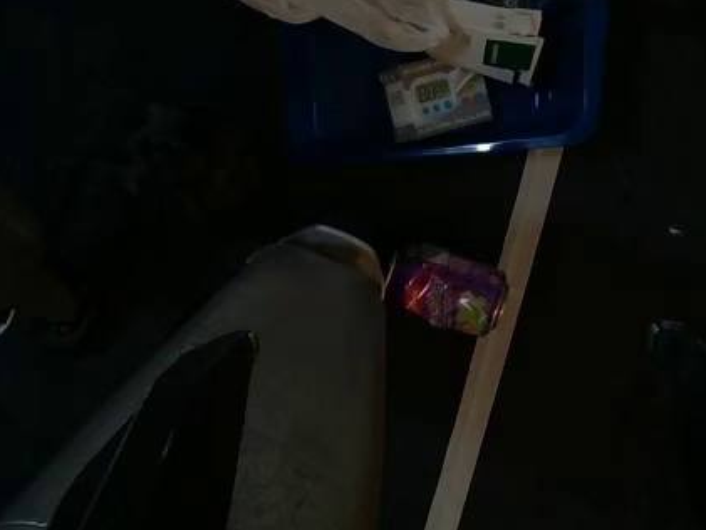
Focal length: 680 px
Prompt: Identify the one closer to the camera: the point at (450, 4) or the point at (238, 197).
Response: The point at (450, 4)

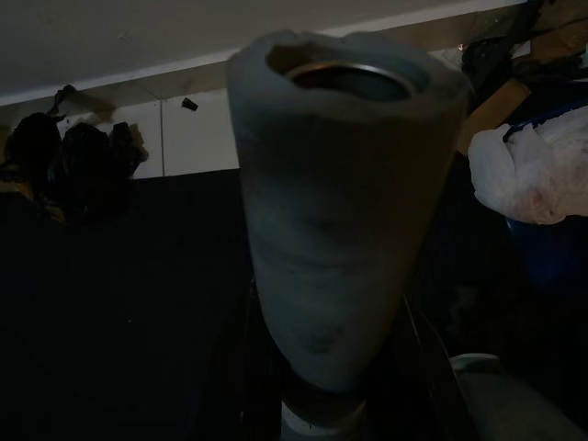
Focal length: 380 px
Prompt: Identify the one closer to the camera: the point at (159, 97) or the point at (492, 111).
Response: The point at (492, 111)

